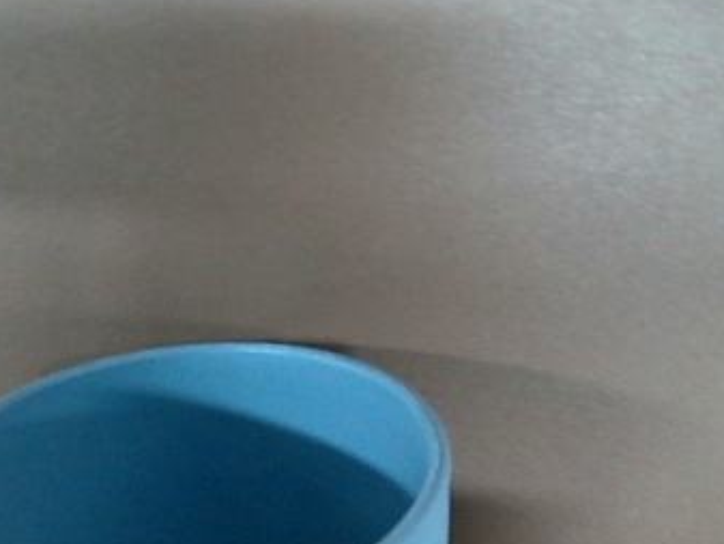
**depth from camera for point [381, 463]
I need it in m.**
0.141 metres

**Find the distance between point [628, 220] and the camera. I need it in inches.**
5.6 inches

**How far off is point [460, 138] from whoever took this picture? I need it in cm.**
14.0 centimetres

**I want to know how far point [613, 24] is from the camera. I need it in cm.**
13.6 centimetres

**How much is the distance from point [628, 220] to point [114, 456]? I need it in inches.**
3.8 inches

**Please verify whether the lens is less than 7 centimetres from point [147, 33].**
no

